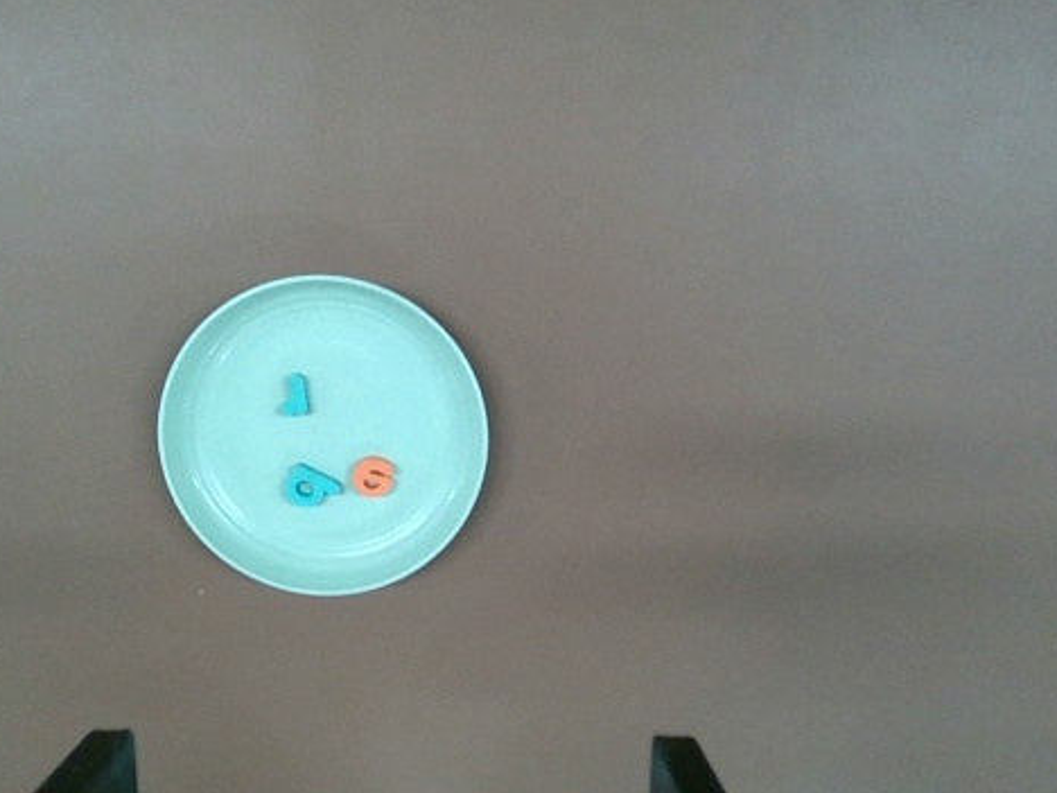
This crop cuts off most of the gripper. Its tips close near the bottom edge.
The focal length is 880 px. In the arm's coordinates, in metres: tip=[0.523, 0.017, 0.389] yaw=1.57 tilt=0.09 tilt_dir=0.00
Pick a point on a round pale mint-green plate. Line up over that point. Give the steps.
Round pale mint-green plate: pixel (391, 382)
Spot straight below the gripper: (435, 404)
Gap right in the image ~ -0.027 m
Gap up in the image ~ 0.013 m
Image right, in the arm's axes = (cos(yaw), sin(yaw)) = (cos(1.57), sin(1.57)) = (0.001, 1.000)
Image up, in the arm's axes = (-sin(yaw), cos(yaw)) = (-1.000, 0.001)
Move = gap right * image right + gap up * image up = -0.027 * (0.001, 1.000) + 0.013 * (-1.000, 0.001) = (-0.013, -0.027) m
Target = tip + move = (0.523, 0.017) + (-0.013, -0.027) = (0.510, -0.010) m
Length of the move = sqrt((-0.013)**2 + (-0.027)**2) = 0.030 m
Lined up already (within 0.02 m)? 0.030 >= 0.02, so no
